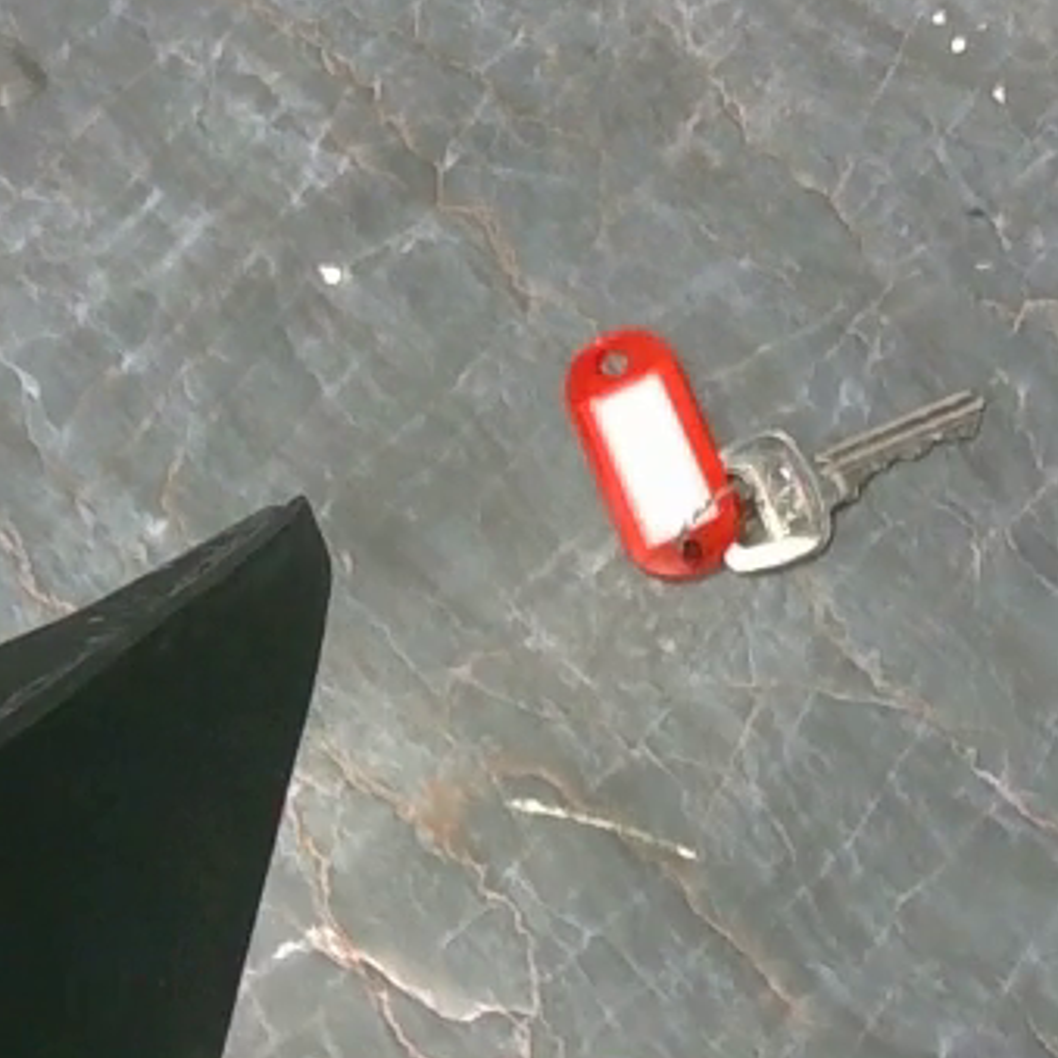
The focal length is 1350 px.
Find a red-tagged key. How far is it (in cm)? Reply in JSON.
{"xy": [660, 475], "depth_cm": 24.0}
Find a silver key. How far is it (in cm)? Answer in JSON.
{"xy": [800, 491], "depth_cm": 24.0}
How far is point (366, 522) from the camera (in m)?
0.249
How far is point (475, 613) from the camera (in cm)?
24.1
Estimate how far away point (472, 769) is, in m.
0.232
